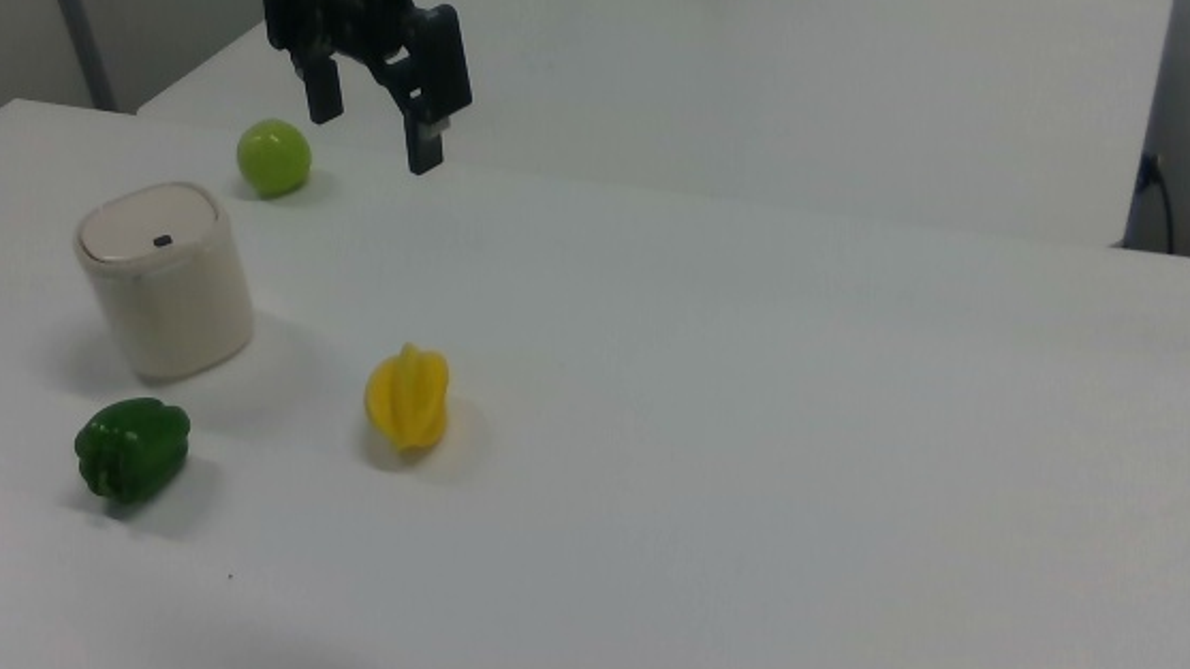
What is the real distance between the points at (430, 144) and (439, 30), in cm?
7.3
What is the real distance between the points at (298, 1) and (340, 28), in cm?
7.2
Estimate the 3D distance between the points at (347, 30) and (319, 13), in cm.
2.4
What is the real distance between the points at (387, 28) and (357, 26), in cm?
2.0
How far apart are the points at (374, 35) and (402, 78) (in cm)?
2.8
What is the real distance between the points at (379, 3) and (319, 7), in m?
0.047
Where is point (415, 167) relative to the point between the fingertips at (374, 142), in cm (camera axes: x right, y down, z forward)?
2.8, 1.8, -3.8
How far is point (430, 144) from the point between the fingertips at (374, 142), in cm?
6.1
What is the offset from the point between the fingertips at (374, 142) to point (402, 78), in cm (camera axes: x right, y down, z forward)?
2.3, -3.1, -6.5
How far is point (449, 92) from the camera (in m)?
0.713
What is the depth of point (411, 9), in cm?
69.8
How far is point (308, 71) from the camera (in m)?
0.784
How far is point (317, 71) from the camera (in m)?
0.785
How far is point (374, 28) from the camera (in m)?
0.708
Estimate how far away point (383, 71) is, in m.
0.712
